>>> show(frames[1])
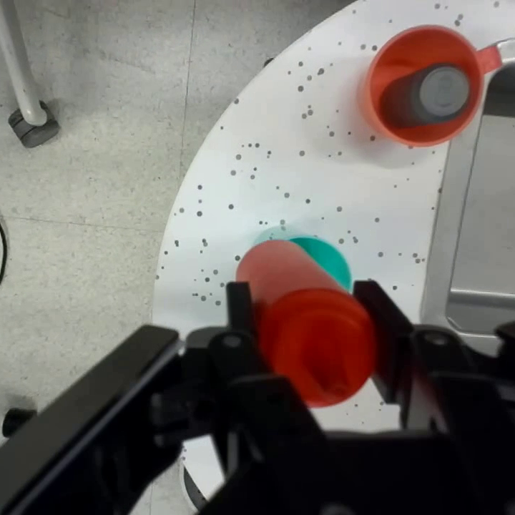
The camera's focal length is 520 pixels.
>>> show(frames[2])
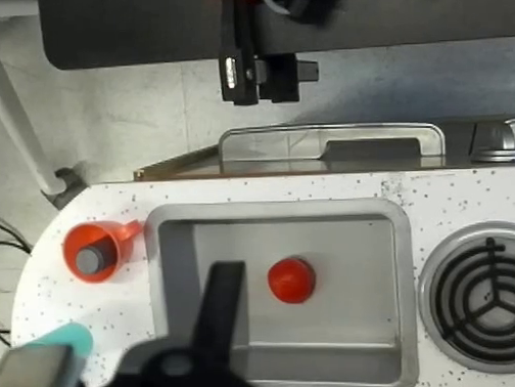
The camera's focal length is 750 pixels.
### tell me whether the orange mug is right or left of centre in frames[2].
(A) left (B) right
(A)

